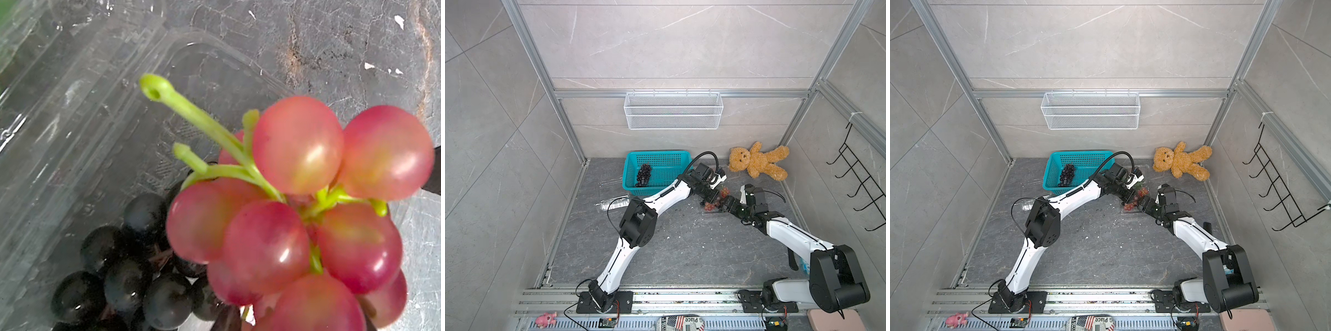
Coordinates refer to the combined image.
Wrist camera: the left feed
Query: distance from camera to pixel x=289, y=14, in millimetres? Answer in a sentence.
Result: Pixel x=289, y=14 lies at roughly 226 millimetres from the camera.
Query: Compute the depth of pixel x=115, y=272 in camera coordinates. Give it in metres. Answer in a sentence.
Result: From the lens, pixel x=115, y=272 is about 0.155 metres away.
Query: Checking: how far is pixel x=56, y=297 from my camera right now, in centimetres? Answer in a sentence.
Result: In this image, the depth of pixel x=56, y=297 is roughly 16.7 centimetres.
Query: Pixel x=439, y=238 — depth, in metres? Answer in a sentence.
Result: The range from the camera to pixel x=439, y=238 is 0.223 metres.
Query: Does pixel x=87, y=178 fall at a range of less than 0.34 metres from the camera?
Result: yes
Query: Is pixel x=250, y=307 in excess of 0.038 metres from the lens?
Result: yes
